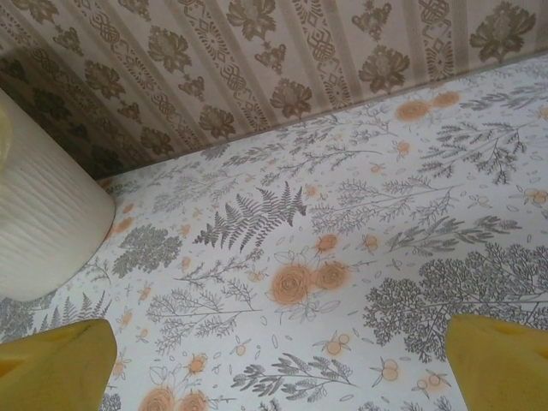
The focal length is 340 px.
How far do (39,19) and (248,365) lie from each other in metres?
0.56

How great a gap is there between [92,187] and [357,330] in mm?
471

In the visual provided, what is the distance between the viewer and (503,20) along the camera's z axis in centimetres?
39.7

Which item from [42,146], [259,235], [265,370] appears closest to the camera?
[265,370]

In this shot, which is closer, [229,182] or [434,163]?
[434,163]

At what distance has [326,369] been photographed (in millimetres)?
269

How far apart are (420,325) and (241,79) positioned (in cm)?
41.6

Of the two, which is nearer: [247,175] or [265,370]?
[265,370]

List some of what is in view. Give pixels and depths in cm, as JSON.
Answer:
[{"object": "brown patterned wall", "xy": [258, 51], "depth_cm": 47.3}]

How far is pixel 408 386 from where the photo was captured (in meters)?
0.24

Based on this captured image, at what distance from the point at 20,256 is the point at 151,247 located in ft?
0.56

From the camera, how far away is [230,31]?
0.46m

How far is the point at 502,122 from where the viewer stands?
350 millimetres

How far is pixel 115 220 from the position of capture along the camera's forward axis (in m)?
0.56

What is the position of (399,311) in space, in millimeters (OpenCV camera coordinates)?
(101, 87, 274)

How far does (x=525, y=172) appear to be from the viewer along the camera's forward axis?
30.3cm

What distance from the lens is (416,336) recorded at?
25.6cm

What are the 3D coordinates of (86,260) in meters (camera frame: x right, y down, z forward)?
(-0.294, 0.086, 0.512)
